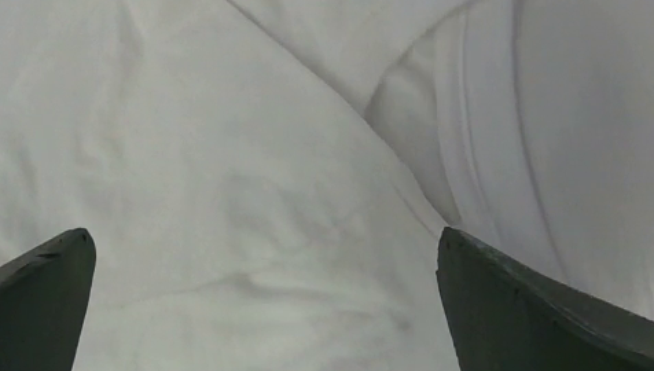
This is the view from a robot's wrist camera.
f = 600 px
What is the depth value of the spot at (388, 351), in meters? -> About 0.222 meters.
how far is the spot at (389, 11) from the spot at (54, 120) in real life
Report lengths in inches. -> That's roughly 6.9 inches.
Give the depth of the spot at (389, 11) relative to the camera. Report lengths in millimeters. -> Looks like 225 millimeters.
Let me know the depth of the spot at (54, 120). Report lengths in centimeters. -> I'd estimate 28.8 centimeters.
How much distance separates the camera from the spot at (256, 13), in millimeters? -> I'd estimate 247 millimeters.
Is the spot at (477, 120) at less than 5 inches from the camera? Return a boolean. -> false
